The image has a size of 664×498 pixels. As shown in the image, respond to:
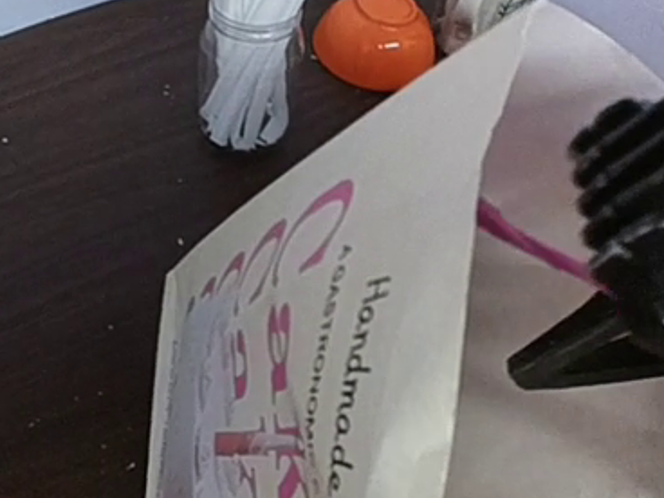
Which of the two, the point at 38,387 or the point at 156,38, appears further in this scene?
the point at 156,38

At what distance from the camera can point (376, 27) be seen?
0.50 meters

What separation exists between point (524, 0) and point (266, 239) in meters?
0.45

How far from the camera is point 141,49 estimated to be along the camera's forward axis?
511mm

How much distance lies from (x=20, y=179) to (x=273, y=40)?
0.725ft

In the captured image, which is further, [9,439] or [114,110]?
[114,110]

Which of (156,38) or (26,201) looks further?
(156,38)

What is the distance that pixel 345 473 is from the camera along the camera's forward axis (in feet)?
0.30

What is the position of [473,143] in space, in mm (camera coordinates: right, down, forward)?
(25, -19, 104)

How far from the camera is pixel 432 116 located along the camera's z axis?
0.12 meters

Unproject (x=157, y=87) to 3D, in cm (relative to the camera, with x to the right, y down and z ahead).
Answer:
(-14.8, -13.8, 49.1)

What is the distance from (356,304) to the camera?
0.11 m

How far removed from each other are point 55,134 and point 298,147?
199mm

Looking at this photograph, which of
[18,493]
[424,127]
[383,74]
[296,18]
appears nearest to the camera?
[424,127]

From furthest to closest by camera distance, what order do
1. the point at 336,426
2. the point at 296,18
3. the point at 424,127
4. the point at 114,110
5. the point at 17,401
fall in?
the point at 114,110 → the point at 296,18 → the point at 17,401 → the point at 424,127 → the point at 336,426

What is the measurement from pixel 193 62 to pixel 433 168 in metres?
0.45

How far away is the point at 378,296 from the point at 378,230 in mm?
16

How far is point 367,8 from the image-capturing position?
0.50 meters

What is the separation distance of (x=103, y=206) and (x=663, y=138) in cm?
41.5

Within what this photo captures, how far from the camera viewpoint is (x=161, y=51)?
51.4 centimetres

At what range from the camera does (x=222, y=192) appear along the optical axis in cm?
44.7

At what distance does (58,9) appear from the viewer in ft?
1.73

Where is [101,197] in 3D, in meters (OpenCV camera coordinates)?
(-0.170, -0.039, 0.427)
